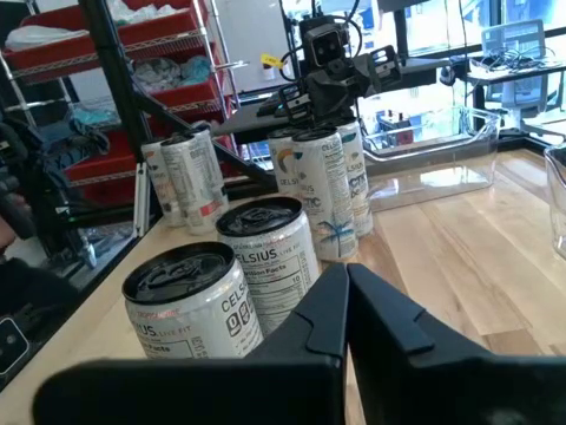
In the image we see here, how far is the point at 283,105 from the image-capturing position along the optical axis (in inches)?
21.39

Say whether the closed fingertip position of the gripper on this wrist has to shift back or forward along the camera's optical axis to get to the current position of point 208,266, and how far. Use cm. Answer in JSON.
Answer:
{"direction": "forward", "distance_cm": 8.2}

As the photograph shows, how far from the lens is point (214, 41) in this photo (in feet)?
7.187

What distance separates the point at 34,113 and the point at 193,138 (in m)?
2.161

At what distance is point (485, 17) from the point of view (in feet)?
9.379

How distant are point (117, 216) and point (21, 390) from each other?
0.509 metres

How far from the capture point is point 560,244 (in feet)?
1.267

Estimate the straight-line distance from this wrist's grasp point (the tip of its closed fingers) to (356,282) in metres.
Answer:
0.018

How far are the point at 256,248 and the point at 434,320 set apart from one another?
149mm

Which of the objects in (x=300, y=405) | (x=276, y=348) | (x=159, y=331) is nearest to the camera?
(x=300, y=405)

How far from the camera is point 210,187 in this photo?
0.660 meters

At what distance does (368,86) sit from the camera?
48.6cm

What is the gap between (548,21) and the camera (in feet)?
8.782

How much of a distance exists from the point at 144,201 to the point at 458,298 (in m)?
0.572

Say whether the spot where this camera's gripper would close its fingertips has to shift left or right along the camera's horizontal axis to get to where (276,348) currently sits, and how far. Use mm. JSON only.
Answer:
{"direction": "left", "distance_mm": 20}

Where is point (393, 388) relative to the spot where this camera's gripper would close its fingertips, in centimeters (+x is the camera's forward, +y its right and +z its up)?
(-4.6, -0.1, -1.1)

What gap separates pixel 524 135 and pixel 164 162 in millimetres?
674

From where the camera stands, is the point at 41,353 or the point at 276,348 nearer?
the point at 276,348

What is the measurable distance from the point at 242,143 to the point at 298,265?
1.231 m

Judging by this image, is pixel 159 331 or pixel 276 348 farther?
pixel 159 331

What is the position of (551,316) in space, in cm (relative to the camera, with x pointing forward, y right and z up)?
(30.4, 22.6, -8.8)

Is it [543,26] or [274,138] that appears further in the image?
[543,26]

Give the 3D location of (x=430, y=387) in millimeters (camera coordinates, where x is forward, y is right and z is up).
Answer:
(47, 19, -22)

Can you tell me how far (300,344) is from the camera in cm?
6.2

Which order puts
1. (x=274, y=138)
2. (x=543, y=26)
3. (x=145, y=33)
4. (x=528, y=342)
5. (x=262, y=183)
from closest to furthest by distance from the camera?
1. (x=528, y=342)
2. (x=274, y=138)
3. (x=262, y=183)
4. (x=145, y=33)
5. (x=543, y=26)

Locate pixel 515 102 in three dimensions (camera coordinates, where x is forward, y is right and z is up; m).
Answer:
(2.754, 1.766, 0.838)

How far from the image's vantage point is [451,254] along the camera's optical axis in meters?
0.423
